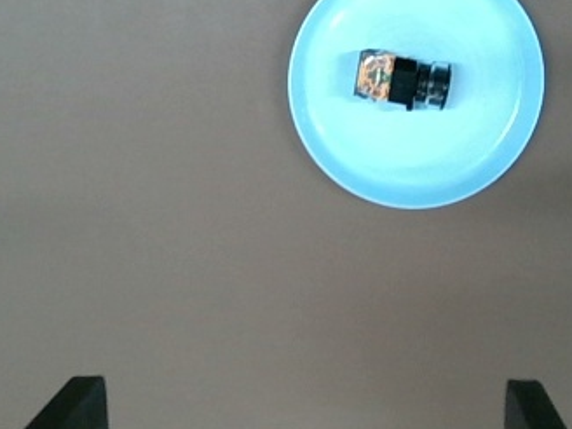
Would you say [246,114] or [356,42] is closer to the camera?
[356,42]

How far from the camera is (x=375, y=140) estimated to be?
1.671 ft

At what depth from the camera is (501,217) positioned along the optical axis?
0.518 metres

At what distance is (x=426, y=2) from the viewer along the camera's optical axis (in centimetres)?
47.3

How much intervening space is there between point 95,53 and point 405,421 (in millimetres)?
391

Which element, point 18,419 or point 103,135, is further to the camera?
point 18,419

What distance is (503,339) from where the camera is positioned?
54.6 centimetres

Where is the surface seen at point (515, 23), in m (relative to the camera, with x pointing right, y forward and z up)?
(0.164, 0.463, 0.137)

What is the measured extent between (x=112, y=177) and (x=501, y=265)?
0.317 m

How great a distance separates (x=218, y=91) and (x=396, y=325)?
0.235m

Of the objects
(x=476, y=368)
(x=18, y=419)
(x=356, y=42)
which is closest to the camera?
(x=356, y=42)

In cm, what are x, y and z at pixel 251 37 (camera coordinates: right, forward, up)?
(-2.5, 50.6, 13.4)

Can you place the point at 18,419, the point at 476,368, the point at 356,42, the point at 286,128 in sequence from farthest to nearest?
the point at 18,419 > the point at 476,368 > the point at 286,128 > the point at 356,42

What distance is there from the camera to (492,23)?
1.539 ft

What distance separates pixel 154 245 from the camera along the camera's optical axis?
1.847ft

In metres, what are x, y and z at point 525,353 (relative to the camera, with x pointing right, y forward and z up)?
(0.197, 0.546, -0.113)

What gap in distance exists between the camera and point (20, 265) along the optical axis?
0.584 metres

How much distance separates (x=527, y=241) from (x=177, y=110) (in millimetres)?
292

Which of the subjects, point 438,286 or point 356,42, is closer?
point 356,42

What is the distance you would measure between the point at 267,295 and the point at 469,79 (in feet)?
0.775

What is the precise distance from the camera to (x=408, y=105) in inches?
18.58

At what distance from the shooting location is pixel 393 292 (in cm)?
54.7

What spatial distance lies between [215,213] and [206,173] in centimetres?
3.3
